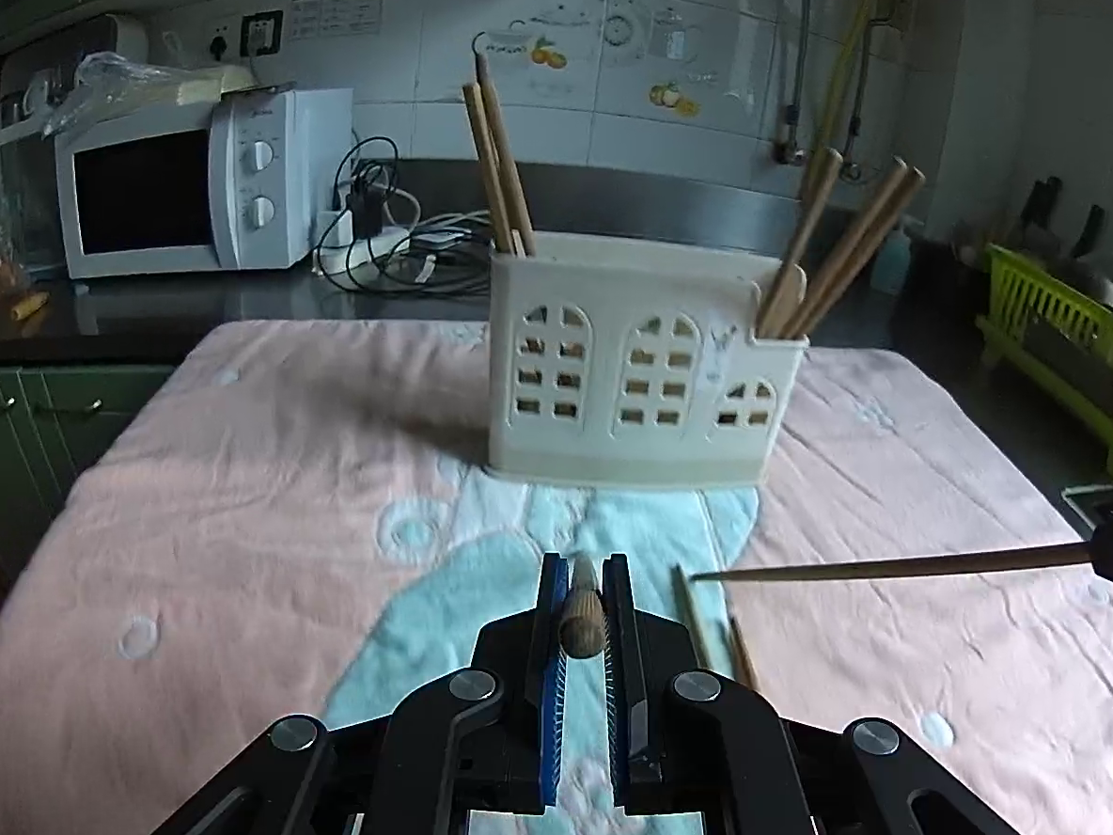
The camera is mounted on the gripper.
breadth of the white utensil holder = 18.7 cm
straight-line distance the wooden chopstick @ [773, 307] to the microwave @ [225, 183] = 68.0 cm
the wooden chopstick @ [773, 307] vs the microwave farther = the microwave
